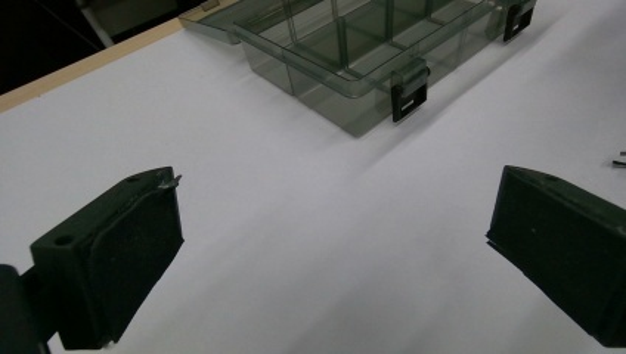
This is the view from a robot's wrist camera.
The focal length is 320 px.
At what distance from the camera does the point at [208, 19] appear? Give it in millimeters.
338 mm.
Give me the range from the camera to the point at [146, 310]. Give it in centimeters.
14.5 cm.
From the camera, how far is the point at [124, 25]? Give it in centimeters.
139.3 cm.
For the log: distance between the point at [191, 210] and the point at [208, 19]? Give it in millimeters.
248 mm.
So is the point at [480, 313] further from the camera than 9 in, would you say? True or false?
False.
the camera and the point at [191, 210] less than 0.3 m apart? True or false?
True.
